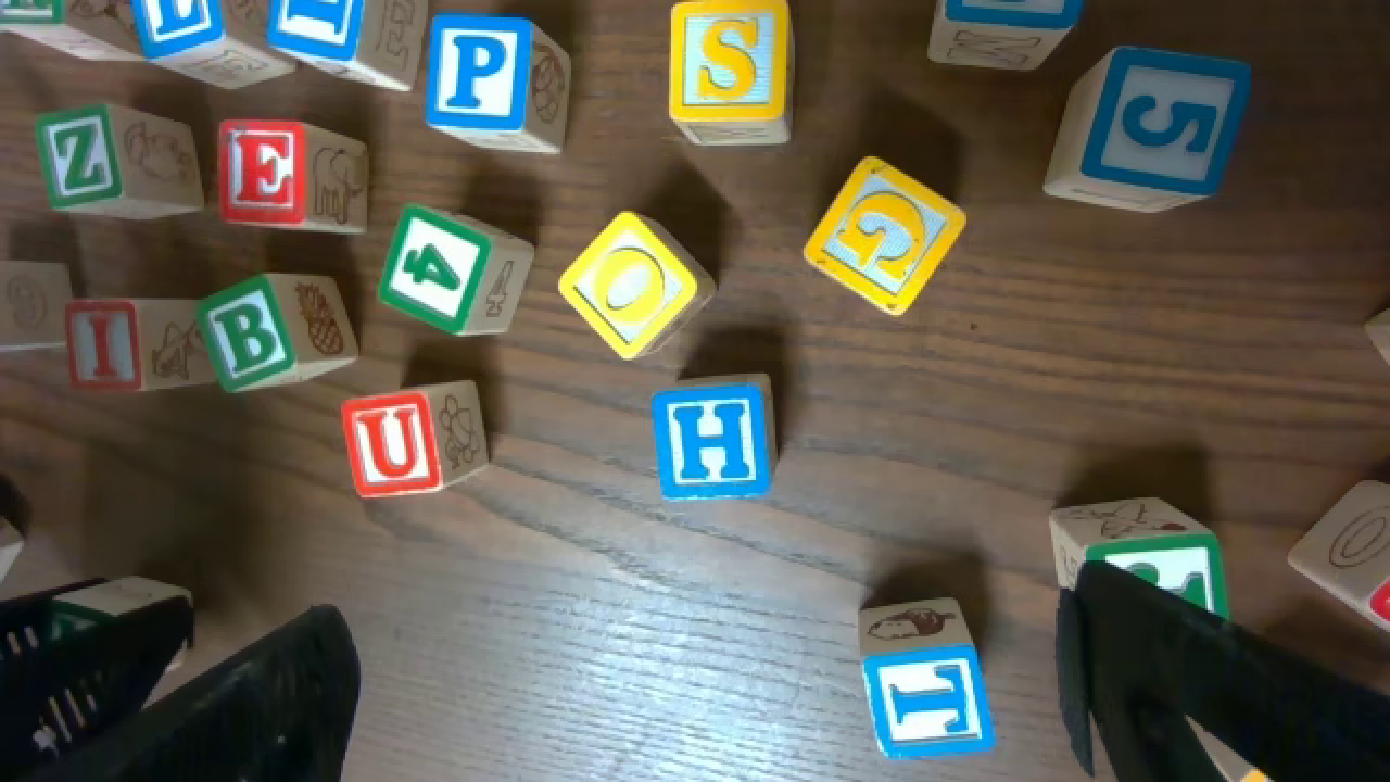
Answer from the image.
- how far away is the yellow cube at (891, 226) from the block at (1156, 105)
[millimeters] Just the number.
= 64
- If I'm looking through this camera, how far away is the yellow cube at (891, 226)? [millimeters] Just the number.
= 175
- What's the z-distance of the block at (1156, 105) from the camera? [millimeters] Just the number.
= 160
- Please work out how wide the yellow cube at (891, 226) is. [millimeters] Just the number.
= 30
